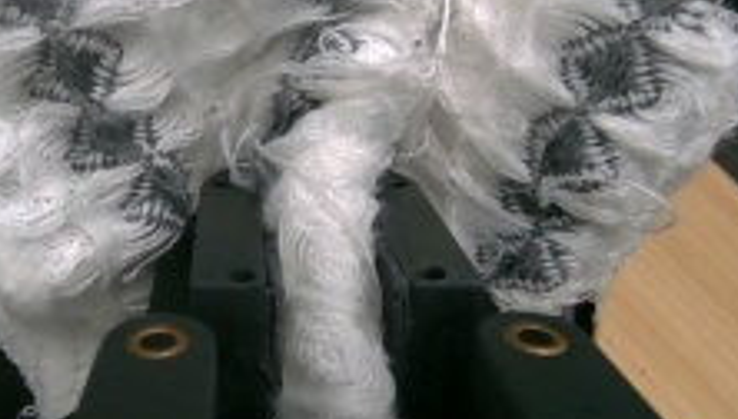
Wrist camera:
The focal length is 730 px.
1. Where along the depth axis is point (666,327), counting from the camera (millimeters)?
Around 331 mm.
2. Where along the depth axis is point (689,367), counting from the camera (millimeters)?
Around 327 mm.
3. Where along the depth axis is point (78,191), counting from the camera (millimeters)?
Around 96 mm.
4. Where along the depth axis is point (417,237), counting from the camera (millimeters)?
Around 89 mm.
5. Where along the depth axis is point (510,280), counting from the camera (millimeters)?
Around 121 mm.
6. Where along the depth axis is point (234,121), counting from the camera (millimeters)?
Around 103 mm.
